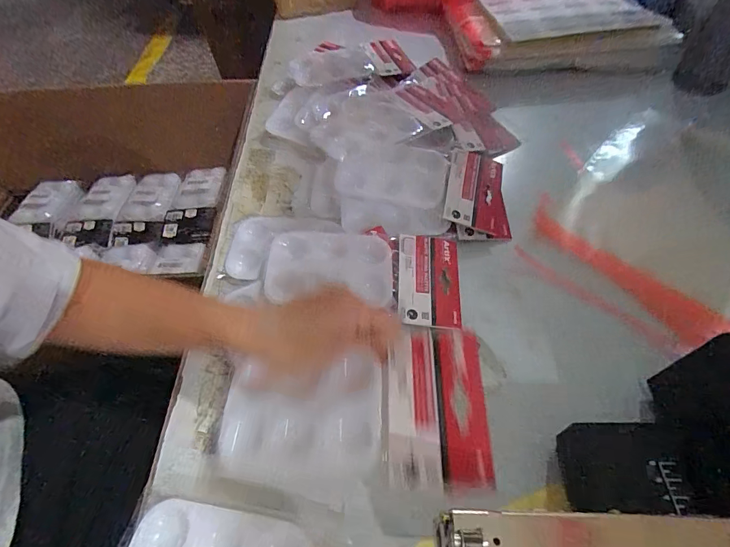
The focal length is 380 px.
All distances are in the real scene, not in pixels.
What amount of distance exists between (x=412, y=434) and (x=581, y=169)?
0.428m

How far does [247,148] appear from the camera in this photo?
537mm

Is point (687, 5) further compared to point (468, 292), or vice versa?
point (687, 5)

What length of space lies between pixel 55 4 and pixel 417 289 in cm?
78.9

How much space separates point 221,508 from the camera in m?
0.273

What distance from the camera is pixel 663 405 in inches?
10.74

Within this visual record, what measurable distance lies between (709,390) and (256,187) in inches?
18.93

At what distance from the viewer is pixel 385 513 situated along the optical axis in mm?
283

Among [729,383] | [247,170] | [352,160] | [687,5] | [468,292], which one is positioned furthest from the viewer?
[687,5]

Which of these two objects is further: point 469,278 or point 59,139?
point 59,139

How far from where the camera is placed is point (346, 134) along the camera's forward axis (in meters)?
0.444

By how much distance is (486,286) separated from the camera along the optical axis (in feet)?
1.286

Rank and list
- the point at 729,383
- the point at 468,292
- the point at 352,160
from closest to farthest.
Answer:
the point at 729,383
the point at 468,292
the point at 352,160

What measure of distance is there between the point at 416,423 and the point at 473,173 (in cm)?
30.5

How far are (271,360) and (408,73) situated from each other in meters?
0.497

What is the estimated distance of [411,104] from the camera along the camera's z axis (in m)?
0.493

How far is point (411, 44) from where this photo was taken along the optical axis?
27.20 inches

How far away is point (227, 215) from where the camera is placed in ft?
1.546

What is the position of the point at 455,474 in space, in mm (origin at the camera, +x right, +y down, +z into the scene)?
(55, 124, 235)

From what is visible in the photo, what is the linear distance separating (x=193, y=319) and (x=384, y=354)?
0.146m

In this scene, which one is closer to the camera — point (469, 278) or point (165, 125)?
point (469, 278)

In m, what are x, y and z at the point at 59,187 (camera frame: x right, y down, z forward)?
(-0.603, -0.169, 0.751)

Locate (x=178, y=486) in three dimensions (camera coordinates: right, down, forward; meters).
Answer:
(-0.144, 0.164, 0.294)
